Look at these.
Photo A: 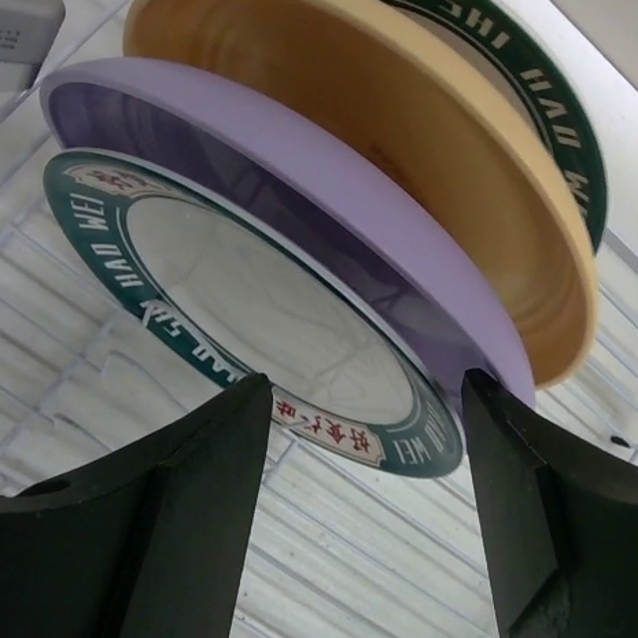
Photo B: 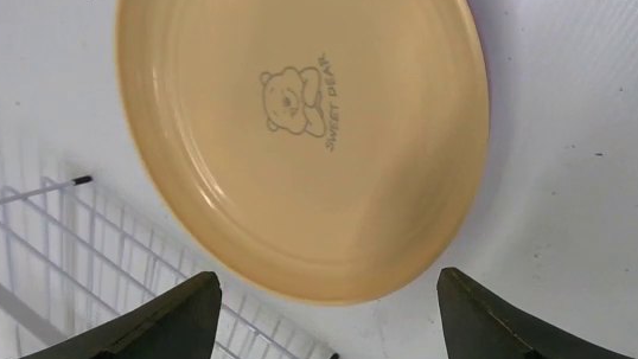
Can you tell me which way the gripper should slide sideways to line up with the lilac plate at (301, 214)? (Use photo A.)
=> Left
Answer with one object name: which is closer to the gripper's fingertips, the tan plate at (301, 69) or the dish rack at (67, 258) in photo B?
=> The tan plate
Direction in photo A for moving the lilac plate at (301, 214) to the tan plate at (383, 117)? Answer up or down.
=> Up
